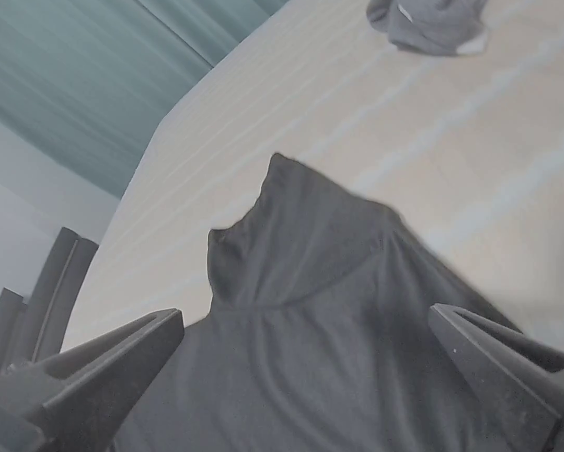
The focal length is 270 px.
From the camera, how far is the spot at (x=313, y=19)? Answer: 49.1 cm
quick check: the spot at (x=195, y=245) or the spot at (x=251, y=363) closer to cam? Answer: the spot at (x=251, y=363)
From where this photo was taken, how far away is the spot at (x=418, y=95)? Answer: 20.5 cm
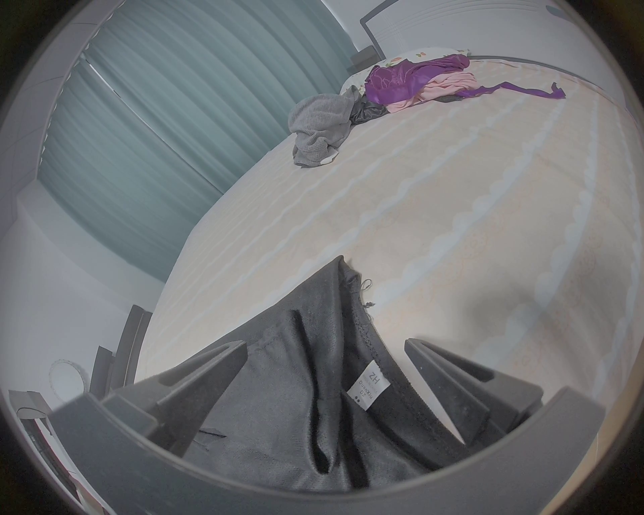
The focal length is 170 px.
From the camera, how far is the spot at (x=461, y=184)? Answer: 13.2 cm
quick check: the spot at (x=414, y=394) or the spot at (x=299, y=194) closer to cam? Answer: the spot at (x=414, y=394)
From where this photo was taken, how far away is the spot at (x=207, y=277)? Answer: 36.0 cm
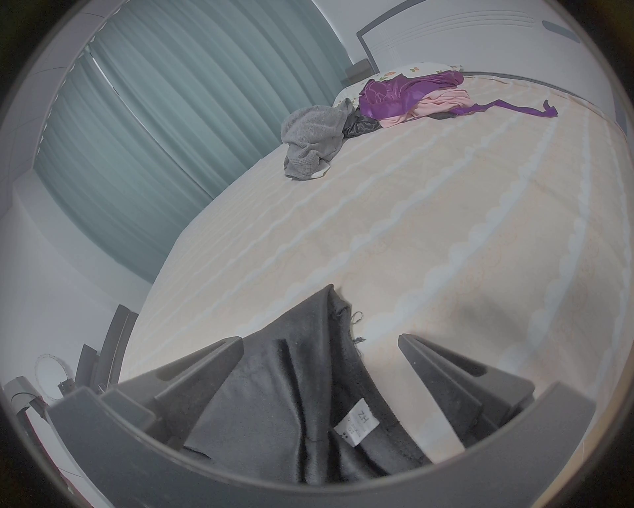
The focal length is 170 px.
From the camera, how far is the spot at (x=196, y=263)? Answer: 42.5 cm
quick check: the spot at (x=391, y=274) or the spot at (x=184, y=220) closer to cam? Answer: the spot at (x=391, y=274)
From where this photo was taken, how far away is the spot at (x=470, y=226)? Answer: 11.5 cm
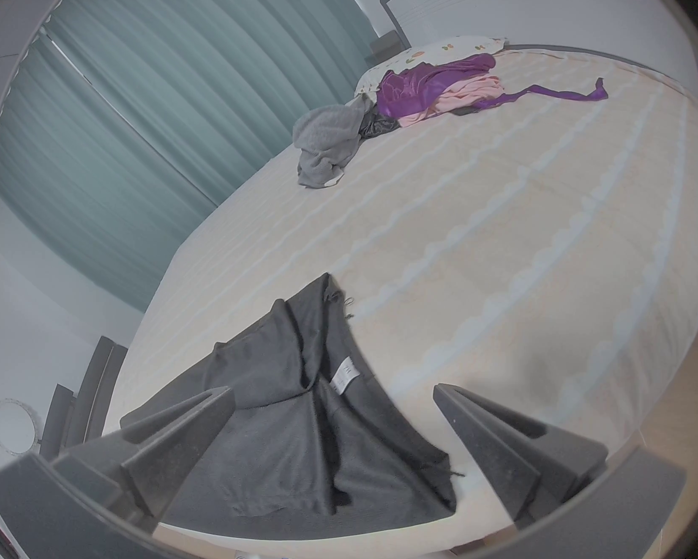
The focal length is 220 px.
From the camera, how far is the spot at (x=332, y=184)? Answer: 40.0 cm
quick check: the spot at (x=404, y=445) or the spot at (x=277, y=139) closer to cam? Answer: the spot at (x=404, y=445)
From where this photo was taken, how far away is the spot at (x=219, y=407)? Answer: 7.2 cm
